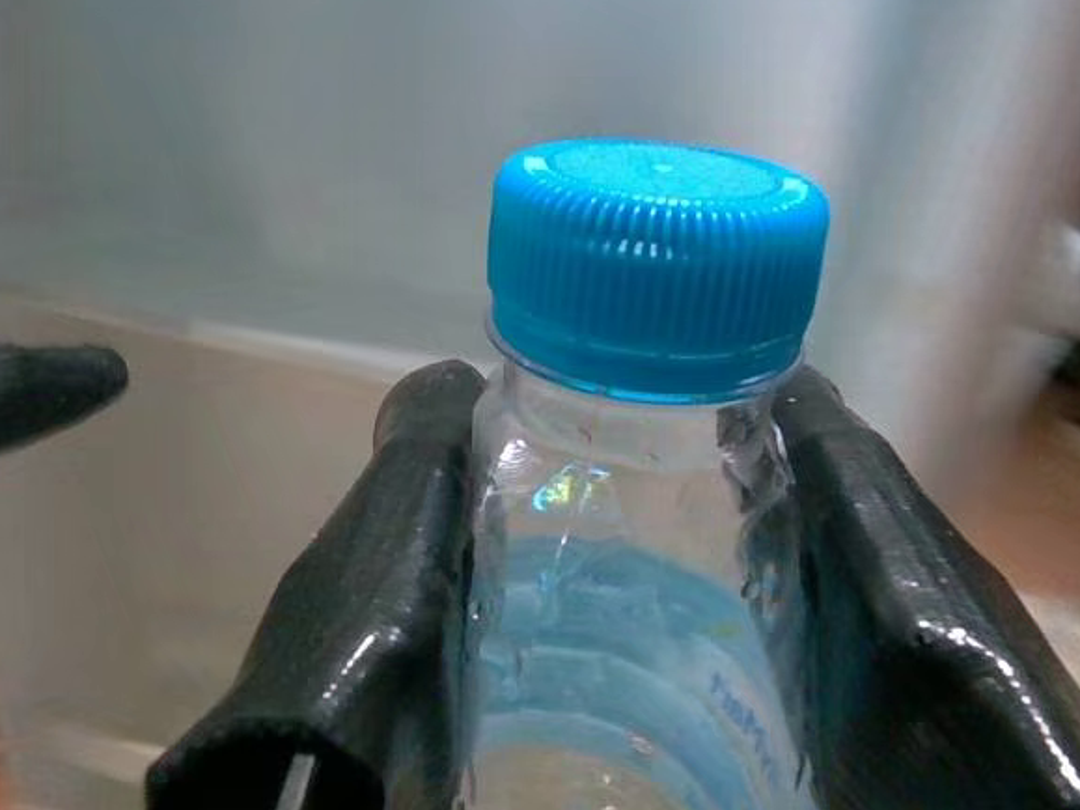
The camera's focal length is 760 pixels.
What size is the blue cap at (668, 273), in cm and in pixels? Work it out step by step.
Actual span ≈ 3.0 cm
Edge pixels: (489, 252), (815, 292)
Apparent span = √((815 - 489)² + (292 - 252)²) = 328 px
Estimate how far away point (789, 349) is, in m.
0.070
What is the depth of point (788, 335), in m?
0.068
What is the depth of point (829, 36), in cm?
21.8
